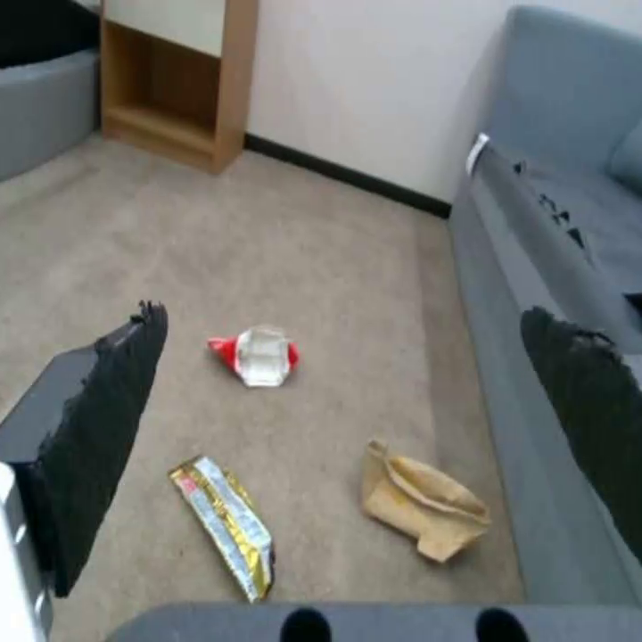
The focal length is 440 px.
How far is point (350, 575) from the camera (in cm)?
55.8
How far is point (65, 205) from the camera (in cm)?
105.0
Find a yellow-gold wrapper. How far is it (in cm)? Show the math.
Pixel: (226, 521)
Edge pixels: (191, 459), (271, 585)
Size in pixels = √((271 − 191)² + (585 − 459)²) = 149 px
Physical size ≈ 18.1 cm
Depth = focal length × physical size / size in pixels = 440 × 18.1 / 149 = 53.4 cm
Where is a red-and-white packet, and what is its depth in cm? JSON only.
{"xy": [256, 355], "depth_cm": 76.0}
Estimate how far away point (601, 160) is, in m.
1.326
